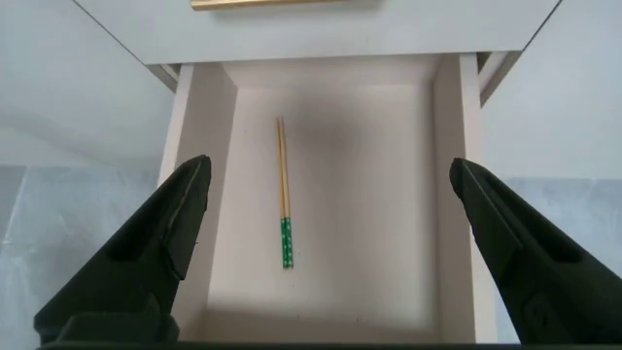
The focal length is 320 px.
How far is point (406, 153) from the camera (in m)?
0.472
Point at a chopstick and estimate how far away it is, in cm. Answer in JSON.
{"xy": [286, 219], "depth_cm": 47.7}
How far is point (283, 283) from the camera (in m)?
0.453
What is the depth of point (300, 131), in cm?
50.9
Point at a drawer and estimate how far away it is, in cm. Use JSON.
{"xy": [169, 33], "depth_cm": 28.3}
